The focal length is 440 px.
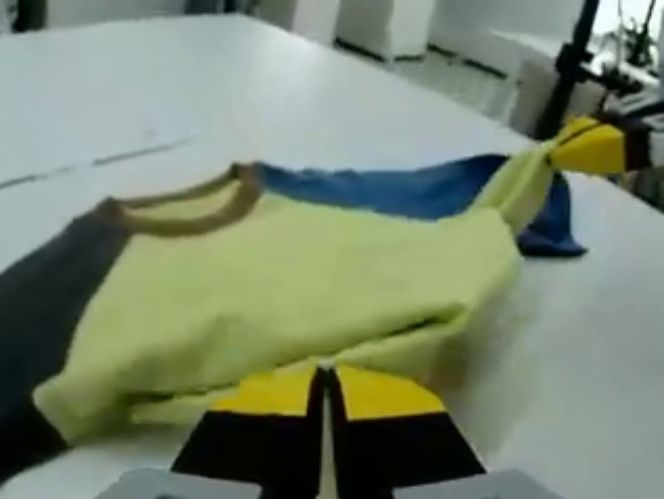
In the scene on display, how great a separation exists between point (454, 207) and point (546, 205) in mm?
97

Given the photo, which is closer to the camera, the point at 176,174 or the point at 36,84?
the point at 176,174

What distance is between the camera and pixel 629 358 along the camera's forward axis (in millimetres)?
273

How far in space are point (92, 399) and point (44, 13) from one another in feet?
7.321

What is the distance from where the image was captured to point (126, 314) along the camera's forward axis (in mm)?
236

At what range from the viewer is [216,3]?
194.6 centimetres

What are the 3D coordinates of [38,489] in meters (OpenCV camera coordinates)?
(-0.128, 0.114, 0.146)

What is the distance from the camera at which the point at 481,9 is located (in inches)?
161.48

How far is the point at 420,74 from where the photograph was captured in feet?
12.391

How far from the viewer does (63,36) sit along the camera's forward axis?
65.6 cm

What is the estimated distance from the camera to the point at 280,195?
0.363 m

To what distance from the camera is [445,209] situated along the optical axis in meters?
0.397

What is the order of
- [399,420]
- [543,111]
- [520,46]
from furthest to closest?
1. [520,46]
2. [543,111]
3. [399,420]

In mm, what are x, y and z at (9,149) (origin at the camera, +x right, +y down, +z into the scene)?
(-314, -85, 340)

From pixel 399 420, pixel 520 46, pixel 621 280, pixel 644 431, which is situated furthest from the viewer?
pixel 520 46

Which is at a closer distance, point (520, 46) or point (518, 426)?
point (518, 426)

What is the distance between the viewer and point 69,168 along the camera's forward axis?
0.339m

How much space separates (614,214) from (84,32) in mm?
944

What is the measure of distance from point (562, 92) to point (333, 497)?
78.5 centimetres

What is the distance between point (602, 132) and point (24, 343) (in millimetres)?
355

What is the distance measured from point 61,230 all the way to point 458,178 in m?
0.372

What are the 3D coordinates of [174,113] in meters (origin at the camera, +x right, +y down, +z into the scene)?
(-0.178, -0.149, 0.460)

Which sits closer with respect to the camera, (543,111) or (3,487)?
(3,487)
